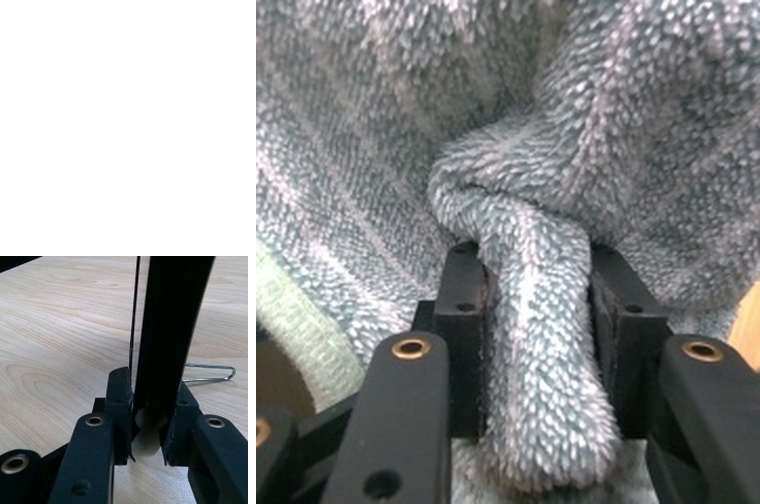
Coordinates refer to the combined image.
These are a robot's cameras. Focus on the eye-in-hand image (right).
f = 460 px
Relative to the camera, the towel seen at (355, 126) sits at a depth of 4in.
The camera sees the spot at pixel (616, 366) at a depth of 3in.
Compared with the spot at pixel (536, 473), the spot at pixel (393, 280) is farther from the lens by 1in.
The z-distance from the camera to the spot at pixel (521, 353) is 3in.
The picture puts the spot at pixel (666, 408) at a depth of 3in.
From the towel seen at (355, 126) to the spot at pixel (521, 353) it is 2in.
